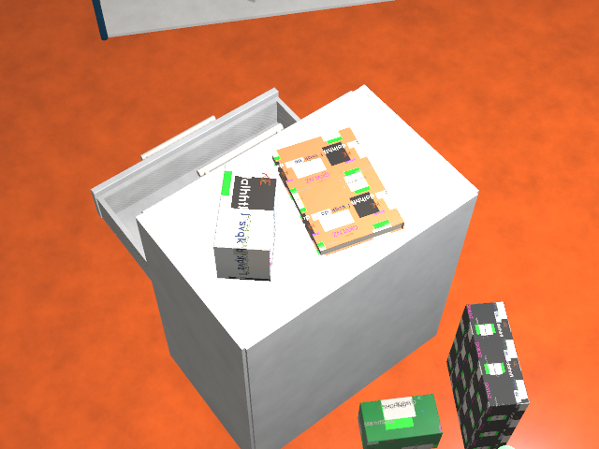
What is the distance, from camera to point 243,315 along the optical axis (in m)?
1.110

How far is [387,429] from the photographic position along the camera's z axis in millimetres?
1399

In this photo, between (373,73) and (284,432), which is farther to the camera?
(373,73)

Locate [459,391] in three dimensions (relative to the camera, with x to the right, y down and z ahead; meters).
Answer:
(0.261, 0.273, 1.460)

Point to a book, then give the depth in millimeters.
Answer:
(336,192), 1198 millimeters

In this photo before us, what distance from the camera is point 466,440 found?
1433 mm

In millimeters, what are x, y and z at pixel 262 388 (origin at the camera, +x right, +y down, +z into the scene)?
(-50, 223, 1209)

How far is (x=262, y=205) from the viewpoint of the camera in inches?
43.81

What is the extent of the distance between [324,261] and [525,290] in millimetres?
603

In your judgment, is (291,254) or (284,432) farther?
(284,432)

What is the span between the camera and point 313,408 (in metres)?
1.410

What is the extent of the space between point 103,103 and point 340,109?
73.6cm

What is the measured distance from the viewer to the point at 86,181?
5.735 ft

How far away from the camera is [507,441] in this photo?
4.613ft

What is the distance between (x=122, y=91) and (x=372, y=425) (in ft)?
2.983

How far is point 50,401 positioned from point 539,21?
1.328 meters

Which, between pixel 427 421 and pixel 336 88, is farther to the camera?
pixel 336 88

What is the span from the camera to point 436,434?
1398 millimetres
